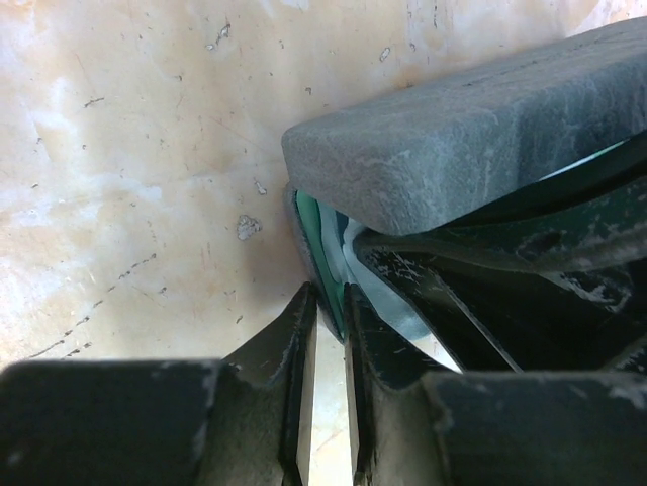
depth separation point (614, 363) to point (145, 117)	0.051 metres
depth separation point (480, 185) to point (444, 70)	0.089 metres
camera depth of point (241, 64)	0.135 metres
